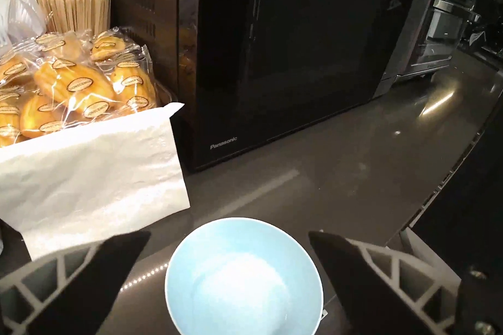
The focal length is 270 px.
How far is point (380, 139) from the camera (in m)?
0.448
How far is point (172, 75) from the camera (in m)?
0.271
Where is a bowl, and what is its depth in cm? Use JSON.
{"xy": [242, 291], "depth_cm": 23.1}
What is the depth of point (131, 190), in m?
0.250
